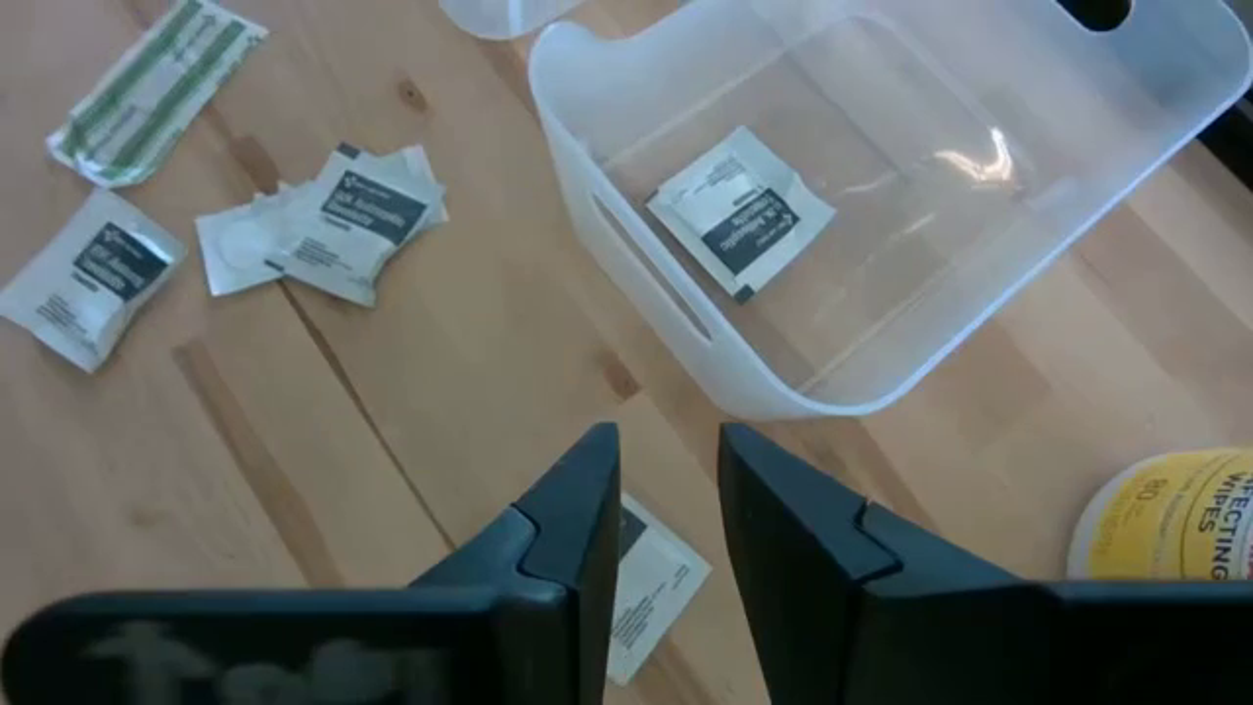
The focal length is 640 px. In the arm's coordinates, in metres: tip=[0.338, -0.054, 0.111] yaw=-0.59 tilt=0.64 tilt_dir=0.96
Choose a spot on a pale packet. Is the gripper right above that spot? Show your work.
Pale packet: at (359, 212)
Going straight down, the gripper lands at: (647, 499)
Error right in the image ≈ -0.111 m
Error up in the image ≈ 0.106 m
Image right, in the arm's axes = (cos(yaw), sin(yaw)) = (cos(-0.59), sin(-0.59)) = (0.831, -0.556)
Image up, in the arm's axes = (-sin(yaw), cos(yaw)) = (0.556, 0.831)
Move = error right × image right + error up × image up = -0.111 × (0.831, -0.556) + 0.106 × (0.556, 0.831) = (-0.033, 0.150) m
Goal = tip + move = (0.338, -0.054) + (-0.033, 0.150) = (0.305, 0.096) m
Length of the move = √((-0.033)² + 0.150²) = 0.154 m
Lined up (within 0.02 m)? 0.154 ≥ 0.02, so no
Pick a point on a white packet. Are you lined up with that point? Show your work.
White packet: at (75, 294)
Going straight down, the gripper lands at: (647, 499)
Error right in the image ≈ -0.210 m
Error up in the image ≈ 0.070 m
Image right, in the arm's axes = (cos(yaw), sin(yaw)) = (cos(-0.59), sin(-0.59)) = (0.831, -0.556)
Image up, in the arm's axes = (-sin(yaw), cos(yaw)) = (0.556, 0.831)
Move = error right × image right + error up × image up = -0.210 × (0.831, -0.556) + 0.070 × (0.556, 0.831) = (-0.136, 0.175) m
Goal = tip + move = (0.338, -0.054) + (-0.136, 0.175) = (0.202, 0.121) m
Length of the move = √((-0.136)² + 0.175²) = 0.222 m
Lined up (within 0.02 m)? 0.222 ≥ 0.02, so no
